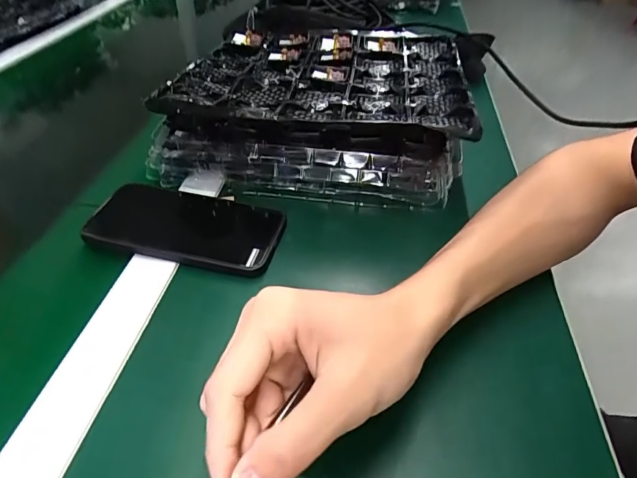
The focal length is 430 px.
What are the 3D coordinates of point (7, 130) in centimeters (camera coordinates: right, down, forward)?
(-71.0, -24.9, 98.0)

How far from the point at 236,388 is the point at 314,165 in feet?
0.750

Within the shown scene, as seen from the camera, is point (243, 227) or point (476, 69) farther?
point (476, 69)

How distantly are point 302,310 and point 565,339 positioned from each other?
20.2 cm

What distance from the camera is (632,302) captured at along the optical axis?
1365mm

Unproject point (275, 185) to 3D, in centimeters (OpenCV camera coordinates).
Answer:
(-4.0, -5.0, 40.6)

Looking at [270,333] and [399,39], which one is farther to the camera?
[399,39]

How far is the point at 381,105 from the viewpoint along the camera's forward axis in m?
0.393

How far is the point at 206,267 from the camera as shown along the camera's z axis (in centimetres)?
34.2

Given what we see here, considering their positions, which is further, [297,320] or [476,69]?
[476,69]

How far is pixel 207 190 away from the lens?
429mm

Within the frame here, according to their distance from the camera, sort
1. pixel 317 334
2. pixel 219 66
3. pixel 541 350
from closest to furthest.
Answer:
pixel 317 334 → pixel 541 350 → pixel 219 66

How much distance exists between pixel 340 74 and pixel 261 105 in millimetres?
99

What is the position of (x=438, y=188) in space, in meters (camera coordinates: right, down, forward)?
(0.108, -0.045, 0.384)

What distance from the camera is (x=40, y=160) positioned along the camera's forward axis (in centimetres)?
107.3

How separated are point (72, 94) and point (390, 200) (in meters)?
0.882

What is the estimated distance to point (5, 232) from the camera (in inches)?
46.01

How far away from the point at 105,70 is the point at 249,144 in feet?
2.835

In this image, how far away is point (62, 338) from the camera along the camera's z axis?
4.271 ft

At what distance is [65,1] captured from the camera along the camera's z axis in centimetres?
89.2

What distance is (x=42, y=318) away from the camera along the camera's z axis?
1.260 m

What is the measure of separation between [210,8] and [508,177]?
1.474 m

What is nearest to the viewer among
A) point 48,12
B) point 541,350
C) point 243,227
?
point 541,350
